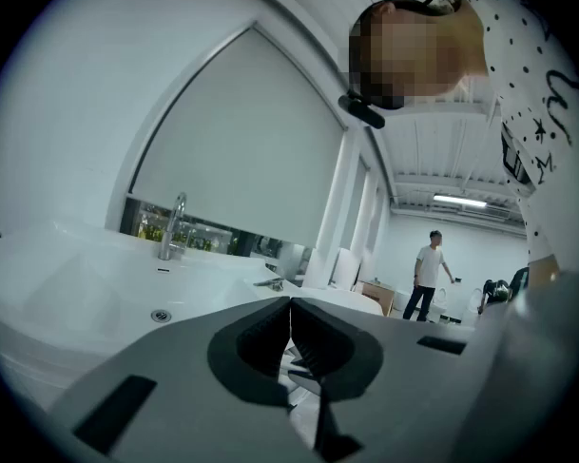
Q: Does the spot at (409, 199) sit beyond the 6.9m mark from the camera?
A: no
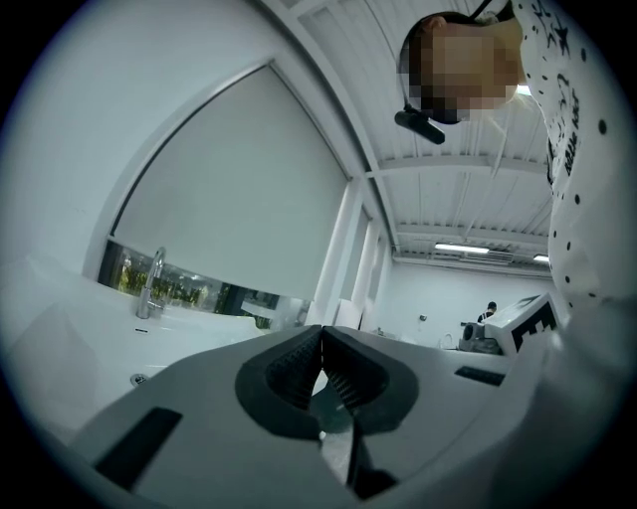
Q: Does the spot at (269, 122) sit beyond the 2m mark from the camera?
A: no
